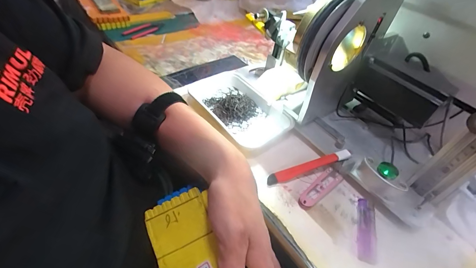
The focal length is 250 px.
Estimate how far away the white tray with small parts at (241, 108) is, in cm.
40.8
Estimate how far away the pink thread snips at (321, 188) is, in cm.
31.9
